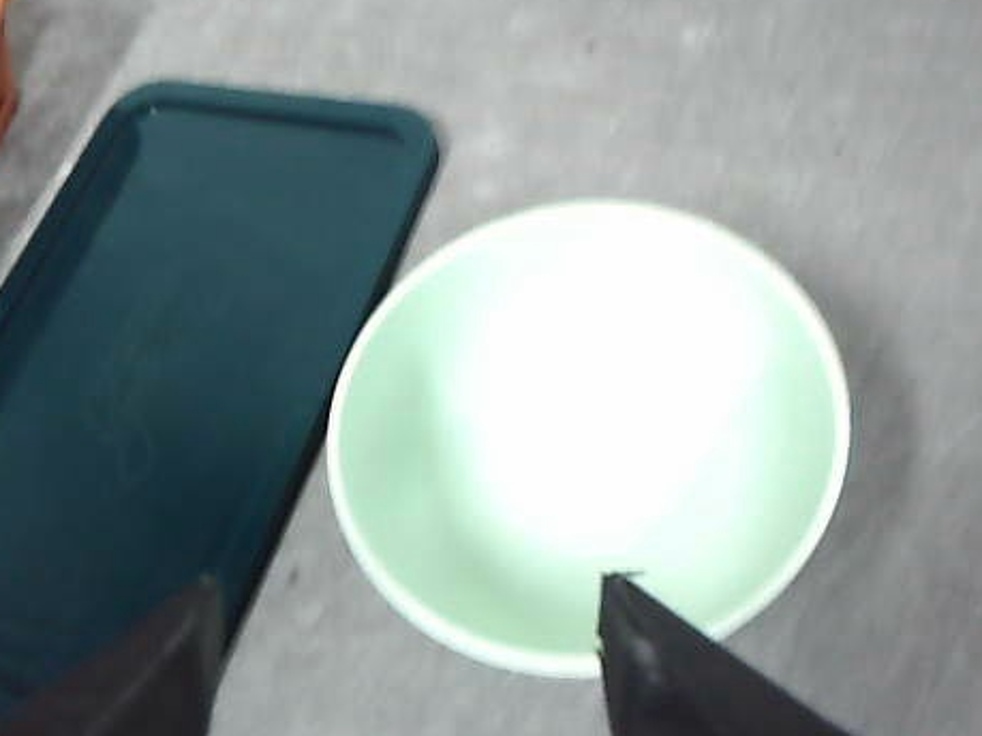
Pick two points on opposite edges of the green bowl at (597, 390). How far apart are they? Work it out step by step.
Real size ~ 13.8 cm
Edge pixels: (336, 510), (838, 359)
Size in pixels = sqrt((838 - 336)**2 + (510 - 359)**2) = 524 px
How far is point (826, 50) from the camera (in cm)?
35.7
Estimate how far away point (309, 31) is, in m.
0.44
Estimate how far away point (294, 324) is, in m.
0.36
